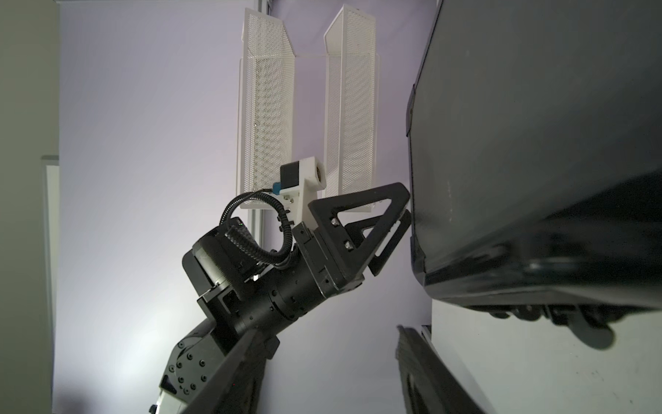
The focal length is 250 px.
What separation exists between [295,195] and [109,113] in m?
0.678

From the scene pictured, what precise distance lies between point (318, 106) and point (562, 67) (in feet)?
1.795

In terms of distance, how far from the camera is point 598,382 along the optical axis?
0.552ft

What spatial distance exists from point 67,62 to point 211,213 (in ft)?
1.766

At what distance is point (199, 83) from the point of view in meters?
0.605

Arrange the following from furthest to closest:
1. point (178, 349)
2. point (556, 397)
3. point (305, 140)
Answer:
point (305, 140)
point (178, 349)
point (556, 397)

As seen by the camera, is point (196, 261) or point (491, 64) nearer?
point (491, 64)

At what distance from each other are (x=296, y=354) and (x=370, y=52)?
0.637m

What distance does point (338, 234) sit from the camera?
0.678 ft

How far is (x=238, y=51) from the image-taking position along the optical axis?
59.3 cm

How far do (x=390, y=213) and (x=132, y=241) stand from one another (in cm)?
70.4

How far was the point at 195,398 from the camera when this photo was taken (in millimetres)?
64

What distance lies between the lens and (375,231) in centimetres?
20.7

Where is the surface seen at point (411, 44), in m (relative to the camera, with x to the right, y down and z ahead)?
(0.184, -0.347, 0.562)

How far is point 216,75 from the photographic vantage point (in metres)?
0.600

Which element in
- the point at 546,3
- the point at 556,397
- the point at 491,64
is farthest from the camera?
the point at 556,397

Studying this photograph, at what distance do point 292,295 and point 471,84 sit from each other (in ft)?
0.664

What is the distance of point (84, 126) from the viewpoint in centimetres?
63.5

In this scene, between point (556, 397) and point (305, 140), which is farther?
point (305, 140)

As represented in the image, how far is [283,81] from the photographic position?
505mm

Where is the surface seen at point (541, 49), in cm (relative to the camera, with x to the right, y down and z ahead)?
(7.0, -4.8, 8.1)

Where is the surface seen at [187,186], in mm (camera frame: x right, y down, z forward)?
(-358, -49, 615)

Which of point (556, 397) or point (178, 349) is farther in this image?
point (178, 349)
